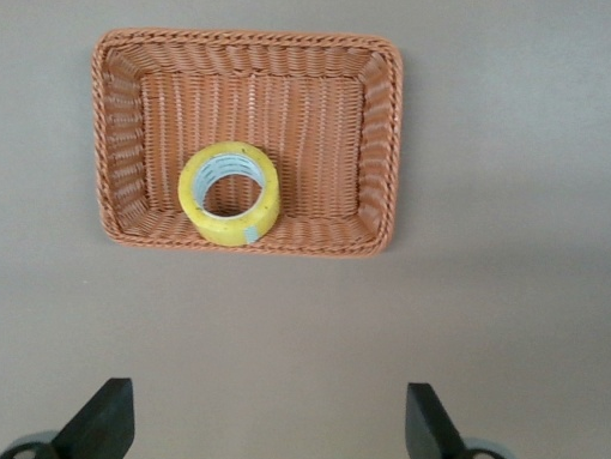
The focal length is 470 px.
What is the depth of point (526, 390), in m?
0.64
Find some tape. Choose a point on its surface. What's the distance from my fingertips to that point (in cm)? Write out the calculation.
Where the fingertips would meet: pixel (270, 408), depth: about 16.4 cm
Tape: pixel (219, 161), depth: about 54.6 cm
Forward = object depth - fingertip depth = 54.6 - 16.4 = 38.2 cm
Right of the fingertips: about -8.3 cm
Down from the fingertips: about -14.6 cm
Straight-line distance = sqrt(forward^2 + right^2 + down^2) = sqrt(38.2^2 + (-8.3)^2 + (-14.6)^2) = 41.7 cm
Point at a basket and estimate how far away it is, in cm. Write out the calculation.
Position in the image: (315, 98)
Edge pixels: (95, 138), (399, 147)
Apparent span = sqrt((399 - 95)^2 + (147 - 138)^2) = 304 px
True span: about 34.8 cm
Distance = focal length * true span / apparent span = 470 * 34.8 / 304 = 53.8 cm
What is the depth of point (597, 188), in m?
0.58
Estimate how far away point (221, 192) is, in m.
0.60
